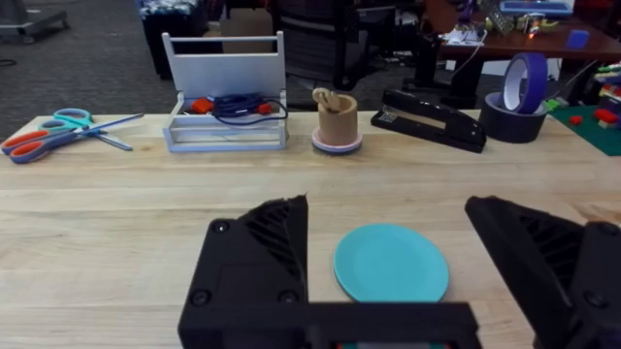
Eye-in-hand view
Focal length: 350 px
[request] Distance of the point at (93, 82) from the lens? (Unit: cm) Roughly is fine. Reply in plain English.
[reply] I'd estimate 309 cm.
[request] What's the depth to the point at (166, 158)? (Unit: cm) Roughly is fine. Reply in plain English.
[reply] I'd say 54 cm.
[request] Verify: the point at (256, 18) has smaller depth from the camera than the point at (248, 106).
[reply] nope
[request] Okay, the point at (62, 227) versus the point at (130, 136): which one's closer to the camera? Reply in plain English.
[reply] The closer one is the point at (62, 227).
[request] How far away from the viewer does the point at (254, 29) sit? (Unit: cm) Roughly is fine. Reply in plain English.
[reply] The camera is 296 cm from the point at (254, 29).
